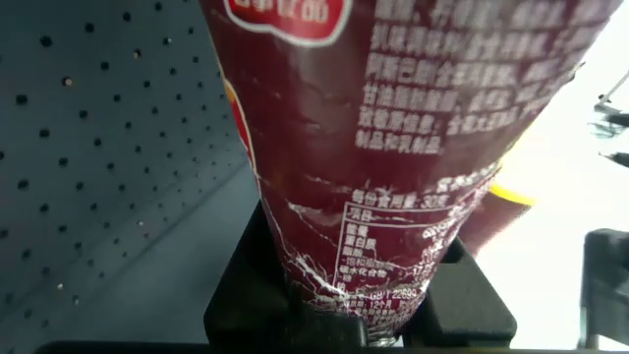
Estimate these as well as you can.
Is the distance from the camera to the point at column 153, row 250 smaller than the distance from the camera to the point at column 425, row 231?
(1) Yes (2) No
(2)

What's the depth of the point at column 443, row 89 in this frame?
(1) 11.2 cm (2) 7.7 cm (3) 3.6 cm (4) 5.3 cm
(3)

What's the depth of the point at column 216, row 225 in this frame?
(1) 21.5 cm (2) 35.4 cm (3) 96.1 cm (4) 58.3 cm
(2)

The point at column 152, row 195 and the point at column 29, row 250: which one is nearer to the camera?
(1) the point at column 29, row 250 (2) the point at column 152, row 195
(1)

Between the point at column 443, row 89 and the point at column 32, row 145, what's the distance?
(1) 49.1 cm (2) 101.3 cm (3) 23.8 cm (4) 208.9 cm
(3)

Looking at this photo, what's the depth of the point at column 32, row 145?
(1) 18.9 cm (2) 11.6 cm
(1)

